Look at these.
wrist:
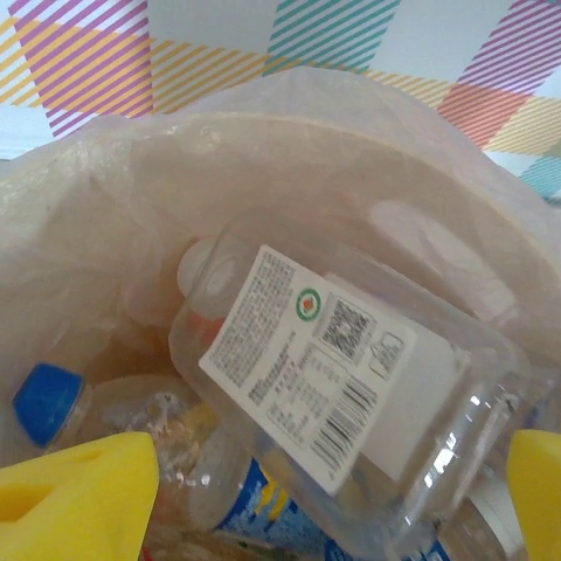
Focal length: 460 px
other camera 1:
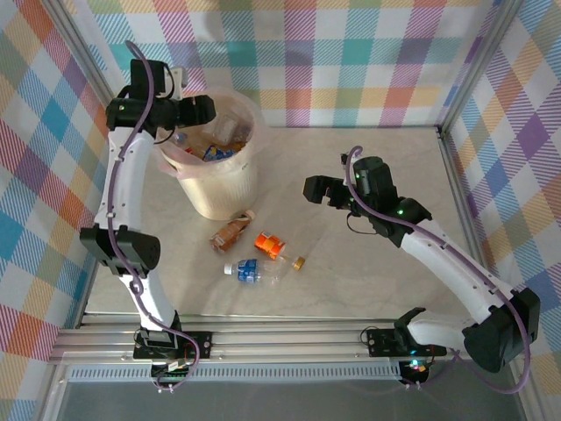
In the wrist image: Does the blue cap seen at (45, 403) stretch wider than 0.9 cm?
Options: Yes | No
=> Yes
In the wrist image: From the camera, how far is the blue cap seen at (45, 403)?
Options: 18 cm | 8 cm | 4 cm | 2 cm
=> 18 cm
